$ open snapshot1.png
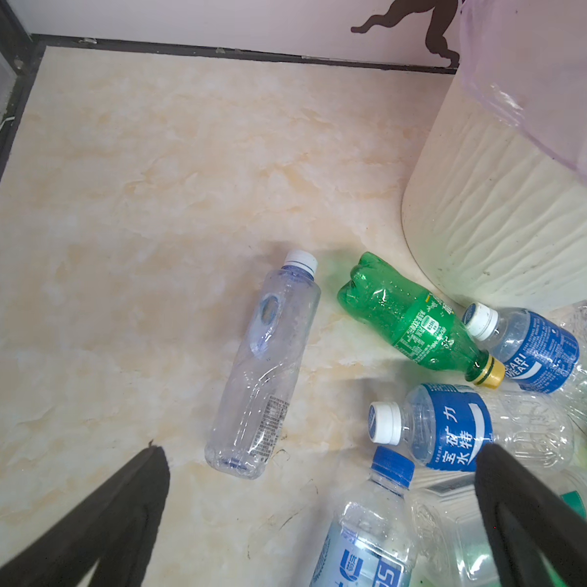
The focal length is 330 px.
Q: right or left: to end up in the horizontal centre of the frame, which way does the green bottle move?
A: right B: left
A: B
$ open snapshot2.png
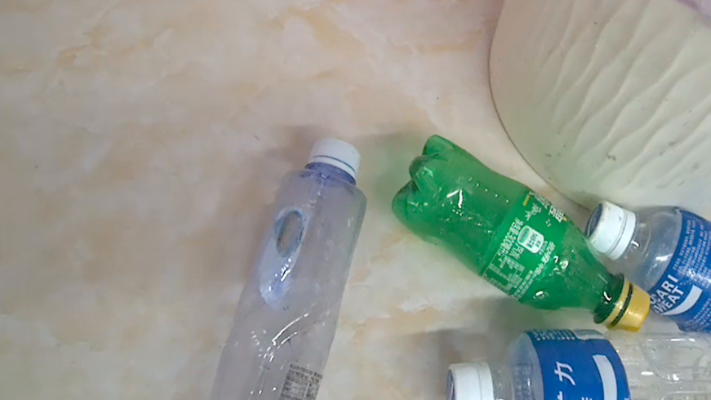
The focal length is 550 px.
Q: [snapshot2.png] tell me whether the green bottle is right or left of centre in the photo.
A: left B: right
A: B
